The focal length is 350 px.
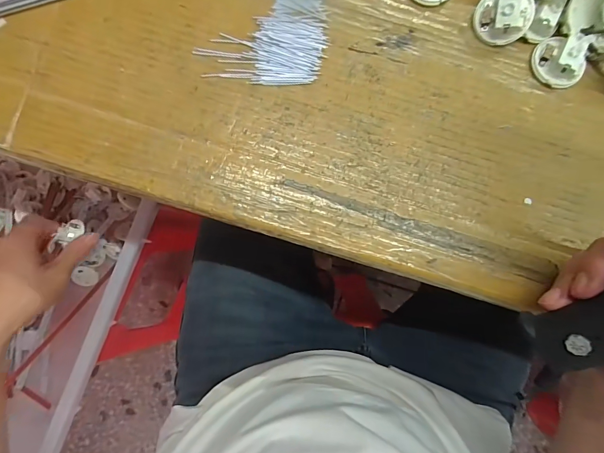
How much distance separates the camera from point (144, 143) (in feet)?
0.833

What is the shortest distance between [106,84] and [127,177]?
0.238ft

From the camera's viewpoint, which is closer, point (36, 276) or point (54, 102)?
point (54, 102)

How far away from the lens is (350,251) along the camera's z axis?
252 millimetres

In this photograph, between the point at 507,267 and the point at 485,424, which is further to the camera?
the point at 485,424

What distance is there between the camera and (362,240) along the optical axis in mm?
253

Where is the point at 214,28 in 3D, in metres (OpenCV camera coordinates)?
(-0.066, -0.150, 0.263)

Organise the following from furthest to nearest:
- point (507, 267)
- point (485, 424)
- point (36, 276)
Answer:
point (485, 424), point (36, 276), point (507, 267)

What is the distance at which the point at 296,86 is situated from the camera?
0.854 ft

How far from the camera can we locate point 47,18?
25.8 centimetres

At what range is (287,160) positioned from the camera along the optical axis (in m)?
0.257

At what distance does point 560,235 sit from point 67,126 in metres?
0.367

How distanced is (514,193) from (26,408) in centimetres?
70.1

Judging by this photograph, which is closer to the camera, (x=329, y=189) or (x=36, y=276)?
(x=329, y=189)

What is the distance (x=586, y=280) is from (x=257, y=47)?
26.2 cm

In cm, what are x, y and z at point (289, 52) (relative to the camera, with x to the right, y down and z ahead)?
(-1.0, -12.9, 25.8)

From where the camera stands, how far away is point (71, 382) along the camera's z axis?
18.40 inches

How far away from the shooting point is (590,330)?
0.627ft

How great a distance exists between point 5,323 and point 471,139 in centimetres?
43.4

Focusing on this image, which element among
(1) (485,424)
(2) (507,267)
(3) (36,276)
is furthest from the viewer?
(1) (485,424)

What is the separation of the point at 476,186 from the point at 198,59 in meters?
0.226

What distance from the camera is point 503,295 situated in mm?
251

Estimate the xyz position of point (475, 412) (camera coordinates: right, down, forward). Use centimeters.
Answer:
(19.9, 21.3, 40.2)
